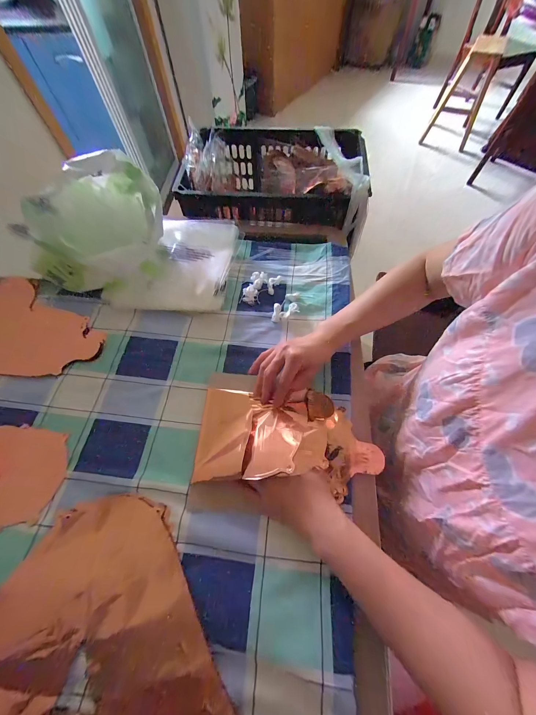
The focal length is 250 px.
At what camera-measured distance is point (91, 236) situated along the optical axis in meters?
0.46

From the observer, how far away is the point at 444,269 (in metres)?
0.32

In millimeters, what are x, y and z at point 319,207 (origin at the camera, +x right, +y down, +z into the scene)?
(118, -342, 574)

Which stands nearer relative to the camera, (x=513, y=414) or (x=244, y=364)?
(x=513, y=414)

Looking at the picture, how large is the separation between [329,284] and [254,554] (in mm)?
443

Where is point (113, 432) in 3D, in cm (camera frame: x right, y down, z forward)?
(-22.7, 11.0, 36.9)

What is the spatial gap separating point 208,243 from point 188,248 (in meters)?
0.04

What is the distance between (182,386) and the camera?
404mm

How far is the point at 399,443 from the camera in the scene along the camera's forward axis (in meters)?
0.36

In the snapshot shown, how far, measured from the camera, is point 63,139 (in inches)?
40.44

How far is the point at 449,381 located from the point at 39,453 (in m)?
0.54

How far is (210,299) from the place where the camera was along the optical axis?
1.514ft

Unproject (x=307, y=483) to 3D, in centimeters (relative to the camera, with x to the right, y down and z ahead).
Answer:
(5.1, 16.4, 32.9)

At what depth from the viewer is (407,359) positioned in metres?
0.52

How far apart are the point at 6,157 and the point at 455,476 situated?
1735 mm

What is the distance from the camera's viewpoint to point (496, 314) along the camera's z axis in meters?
0.25

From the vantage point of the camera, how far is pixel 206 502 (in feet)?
1.04

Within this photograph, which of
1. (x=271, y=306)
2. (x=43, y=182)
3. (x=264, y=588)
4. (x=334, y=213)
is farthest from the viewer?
(x=43, y=182)

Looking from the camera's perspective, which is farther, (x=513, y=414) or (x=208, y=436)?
(x=208, y=436)

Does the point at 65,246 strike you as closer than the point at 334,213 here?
Yes

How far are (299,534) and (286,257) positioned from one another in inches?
19.04

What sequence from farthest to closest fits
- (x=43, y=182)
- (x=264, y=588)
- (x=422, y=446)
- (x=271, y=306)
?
(x=43, y=182) > (x=271, y=306) > (x=422, y=446) > (x=264, y=588)

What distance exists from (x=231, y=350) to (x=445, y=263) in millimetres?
329
